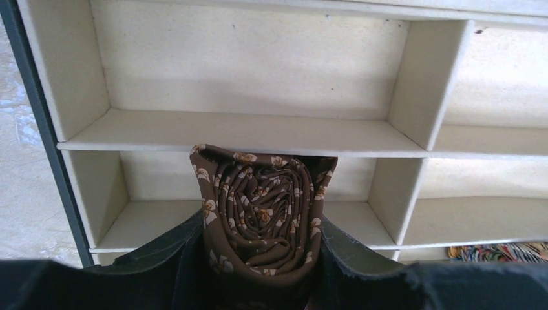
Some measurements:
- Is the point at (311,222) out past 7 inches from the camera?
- No.
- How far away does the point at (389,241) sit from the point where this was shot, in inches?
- 6.2 inches.
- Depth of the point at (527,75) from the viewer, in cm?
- 16.2 centimetres.
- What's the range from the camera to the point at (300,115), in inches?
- 6.4 inches.
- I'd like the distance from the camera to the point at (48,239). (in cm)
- 19.2 centimetres.
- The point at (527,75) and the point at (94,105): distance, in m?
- 0.239 metres.
